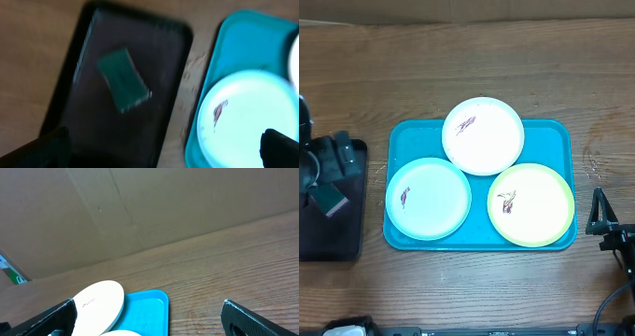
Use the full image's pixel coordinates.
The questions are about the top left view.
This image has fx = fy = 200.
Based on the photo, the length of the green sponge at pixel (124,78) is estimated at 4.1 inches.
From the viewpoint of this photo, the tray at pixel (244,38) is 13.8 inches away.
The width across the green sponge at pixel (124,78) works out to 2.3 inches.
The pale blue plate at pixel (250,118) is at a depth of 13.3 inches.
